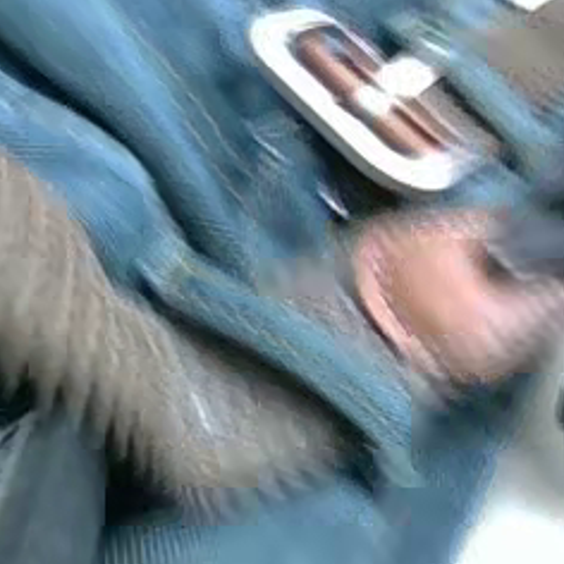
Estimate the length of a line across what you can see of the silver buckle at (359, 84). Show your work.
Actual size ~ 5.3 cm
Edges: (281, 9), (461, 181)
Size in the image = sqrt((461 - 281)**2 + (181 - 9)**2) = 249 px
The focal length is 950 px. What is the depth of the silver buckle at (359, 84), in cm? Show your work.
Distance from the camera = focal length * actual size / size in the image = 950 * 5.3 / 249 = 20.2 cm
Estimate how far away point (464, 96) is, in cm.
22.6
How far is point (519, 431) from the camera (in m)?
0.223
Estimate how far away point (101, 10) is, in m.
0.167
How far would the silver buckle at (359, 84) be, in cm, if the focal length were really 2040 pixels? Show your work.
Distance from the camera = focal length * actual size / size in the image = 2040 * 5.3 / 249 = 43.4 cm
